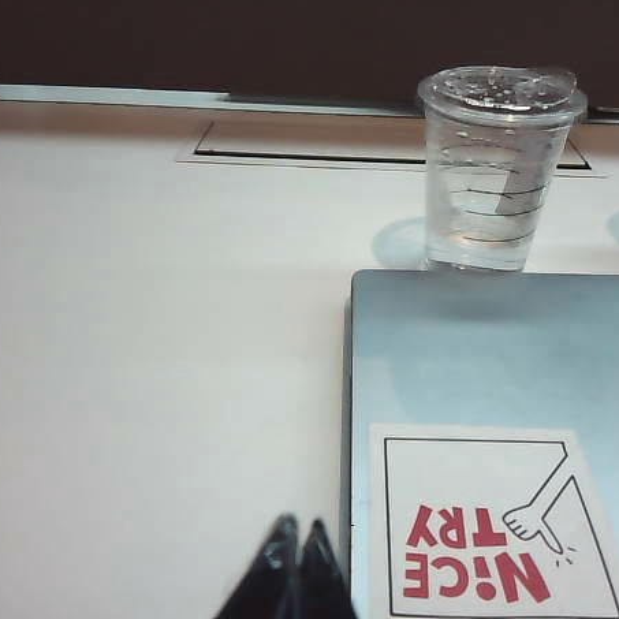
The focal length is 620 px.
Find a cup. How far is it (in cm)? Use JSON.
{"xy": [498, 120], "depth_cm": 33.3}
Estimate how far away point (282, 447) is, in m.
0.287
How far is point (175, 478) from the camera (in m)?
0.271
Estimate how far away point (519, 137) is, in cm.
34.0
